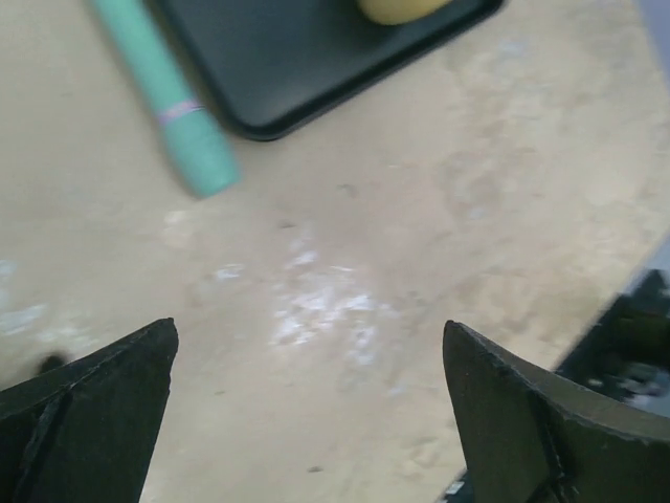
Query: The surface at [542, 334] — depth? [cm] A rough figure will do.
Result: 54 cm
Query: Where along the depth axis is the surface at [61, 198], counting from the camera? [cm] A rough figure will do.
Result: 34 cm
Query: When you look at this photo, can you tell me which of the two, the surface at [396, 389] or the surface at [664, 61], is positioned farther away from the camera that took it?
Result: the surface at [664, 61]
